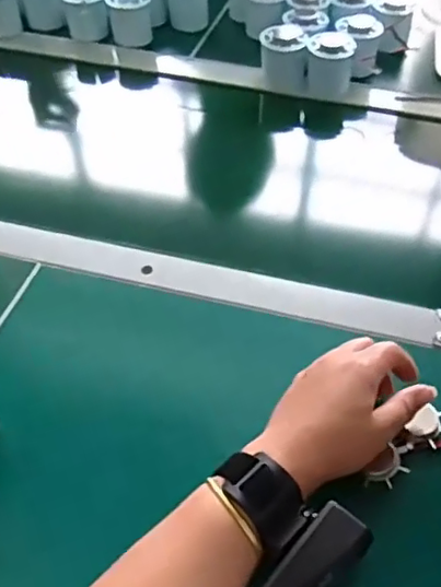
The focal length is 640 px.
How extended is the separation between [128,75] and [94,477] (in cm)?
58.8

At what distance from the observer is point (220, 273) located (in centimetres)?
57.6

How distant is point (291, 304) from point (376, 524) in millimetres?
199

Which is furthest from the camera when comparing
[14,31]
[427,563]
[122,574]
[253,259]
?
[253,259]

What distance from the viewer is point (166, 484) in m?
0.59

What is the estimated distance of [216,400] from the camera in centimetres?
62.1

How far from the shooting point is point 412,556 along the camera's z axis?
431mm

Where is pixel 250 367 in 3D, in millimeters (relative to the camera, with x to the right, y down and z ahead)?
(30, 74, 624)

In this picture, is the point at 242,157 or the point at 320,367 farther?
the point at 242,157

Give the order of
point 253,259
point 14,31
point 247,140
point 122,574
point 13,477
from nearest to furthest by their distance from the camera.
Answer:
1. point 122,574
2. point 13,477
3. point 14,31
4. point 247,140
5. point 253,259

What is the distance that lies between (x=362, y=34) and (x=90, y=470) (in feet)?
1.95

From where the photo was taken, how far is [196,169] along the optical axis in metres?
1.48

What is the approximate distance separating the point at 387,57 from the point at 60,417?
0.60 m

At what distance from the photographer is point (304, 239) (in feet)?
4.94

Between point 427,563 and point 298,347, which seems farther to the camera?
point 298,347

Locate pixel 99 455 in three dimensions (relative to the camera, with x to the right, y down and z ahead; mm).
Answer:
(-108, 147, 576)

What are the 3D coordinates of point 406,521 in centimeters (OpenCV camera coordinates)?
(13.3, 16.3, 43.9)

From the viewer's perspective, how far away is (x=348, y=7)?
84.1 cm

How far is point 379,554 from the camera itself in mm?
437

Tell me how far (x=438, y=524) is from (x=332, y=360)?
14.1 cm

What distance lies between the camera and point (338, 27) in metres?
0.79

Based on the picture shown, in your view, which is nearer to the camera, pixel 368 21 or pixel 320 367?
pixel 320 367

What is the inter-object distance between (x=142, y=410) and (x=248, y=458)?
0.24 metres
